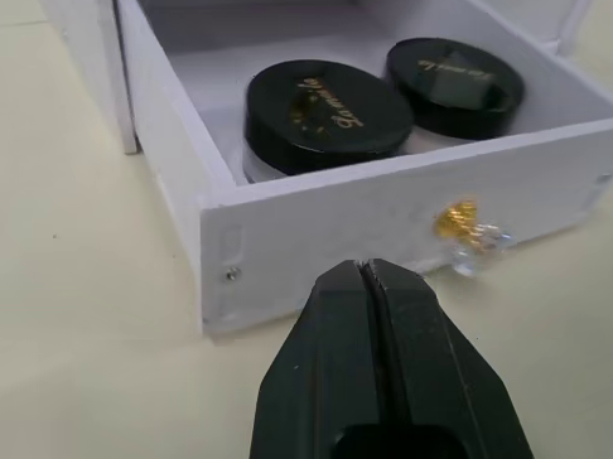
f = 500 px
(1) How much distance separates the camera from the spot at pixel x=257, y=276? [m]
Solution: Approx. 0.131 m
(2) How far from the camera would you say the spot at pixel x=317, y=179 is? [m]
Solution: Approx. 0.119 m
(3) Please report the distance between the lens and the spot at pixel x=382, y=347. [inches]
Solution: Approx. 2.7 in
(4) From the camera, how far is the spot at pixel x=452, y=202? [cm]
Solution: Approx. 14.5 cm
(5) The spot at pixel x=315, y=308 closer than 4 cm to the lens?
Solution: No
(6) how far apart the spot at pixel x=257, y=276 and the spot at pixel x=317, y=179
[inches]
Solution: Approx. 1.2 in
